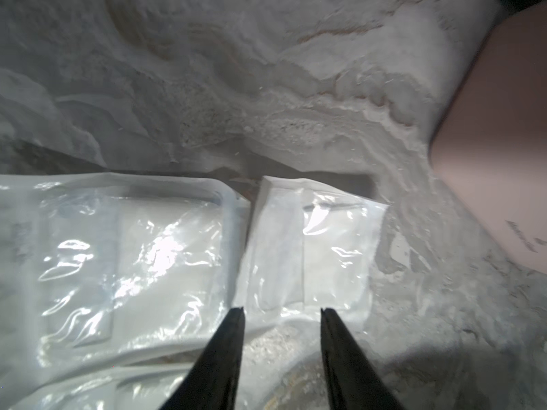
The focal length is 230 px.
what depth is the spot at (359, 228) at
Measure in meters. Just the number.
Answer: 0.170
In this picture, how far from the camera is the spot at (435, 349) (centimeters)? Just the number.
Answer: 23.4
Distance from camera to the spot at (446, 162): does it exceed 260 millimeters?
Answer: Nope.
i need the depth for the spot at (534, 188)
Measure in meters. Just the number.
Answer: 0.133
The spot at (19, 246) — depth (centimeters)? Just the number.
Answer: 11.1
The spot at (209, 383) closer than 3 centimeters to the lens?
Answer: Nope.
